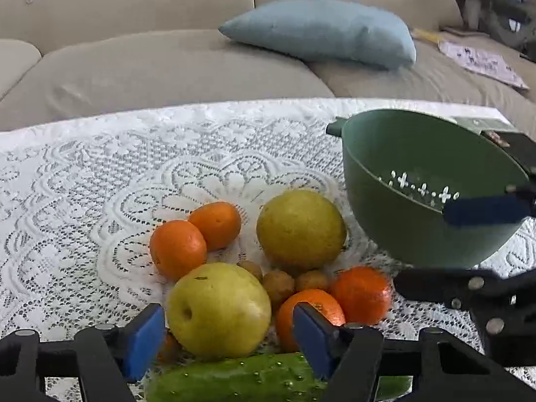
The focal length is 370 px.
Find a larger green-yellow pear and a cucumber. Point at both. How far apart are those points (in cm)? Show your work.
Larger green-yellow pear: pixel (218, 308), depth ≈ 20.1 cm
Cucumber: pixel (265, 381), depth ≈ 18.3 cm
Difference across the image ≈ 4.5 cm
Depth difference = 20.1 - 18.3 = 1.8 cm
Straight-line distance = √(difference across the image² + depth difference²) = √(4.5² + 1.8²) = 4.8 cm
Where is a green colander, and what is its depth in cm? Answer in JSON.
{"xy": [406, 162], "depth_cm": 38.0}
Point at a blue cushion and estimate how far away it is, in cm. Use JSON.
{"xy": [305, 30], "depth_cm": 71.2}
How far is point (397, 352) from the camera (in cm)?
8.8
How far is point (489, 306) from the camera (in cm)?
11.3
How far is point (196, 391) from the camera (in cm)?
18.5
